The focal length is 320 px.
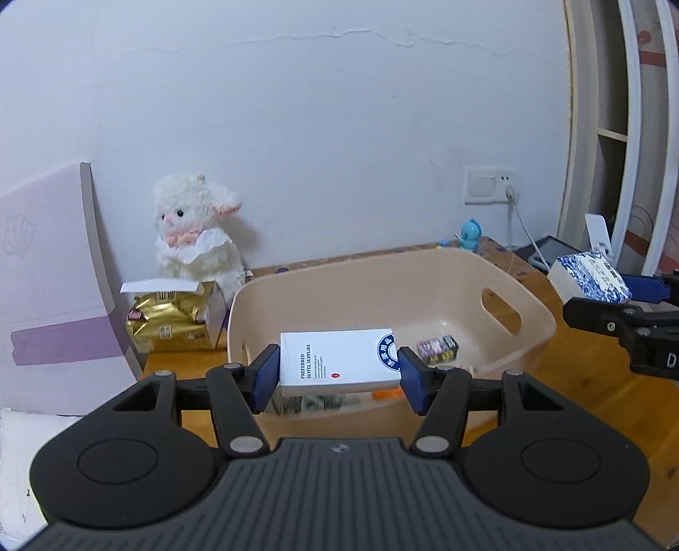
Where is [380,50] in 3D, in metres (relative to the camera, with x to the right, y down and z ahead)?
(0.075, -0.433, 0.492)

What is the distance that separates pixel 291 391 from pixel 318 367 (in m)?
0.02

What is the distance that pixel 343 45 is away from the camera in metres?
0.47

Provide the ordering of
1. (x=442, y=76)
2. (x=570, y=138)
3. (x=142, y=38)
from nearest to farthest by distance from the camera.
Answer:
(x=142, y=38) < (x=442, y=76) < (x=570, y=138)

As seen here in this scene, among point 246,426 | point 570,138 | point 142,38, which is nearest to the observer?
point 246,426

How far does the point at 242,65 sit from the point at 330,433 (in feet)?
1.86

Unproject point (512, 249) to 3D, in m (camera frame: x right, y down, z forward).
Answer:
(0.469, -0.074, 0.779)

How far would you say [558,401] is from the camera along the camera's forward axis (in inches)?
2.73

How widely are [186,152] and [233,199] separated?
149 millimetres

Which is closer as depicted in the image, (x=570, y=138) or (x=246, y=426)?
(x=246, y=426)

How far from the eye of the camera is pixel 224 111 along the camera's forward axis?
48.3 centimetres

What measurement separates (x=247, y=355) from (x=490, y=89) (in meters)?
0.72

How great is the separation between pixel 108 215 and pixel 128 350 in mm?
279

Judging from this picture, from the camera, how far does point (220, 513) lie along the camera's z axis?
39 millimetres

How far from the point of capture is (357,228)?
2.157ft

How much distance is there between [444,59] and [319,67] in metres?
0.27

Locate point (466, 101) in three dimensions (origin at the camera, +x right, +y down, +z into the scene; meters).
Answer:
(0.273, -0.384, 0.578)

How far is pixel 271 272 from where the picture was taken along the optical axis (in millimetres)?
622

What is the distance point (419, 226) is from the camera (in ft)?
2.27

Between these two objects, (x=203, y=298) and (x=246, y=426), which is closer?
(x=246, y=426)

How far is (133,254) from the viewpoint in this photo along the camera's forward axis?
1.807 ft

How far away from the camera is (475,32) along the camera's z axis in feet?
1.64

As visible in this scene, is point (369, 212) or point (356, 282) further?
point (369, 212)
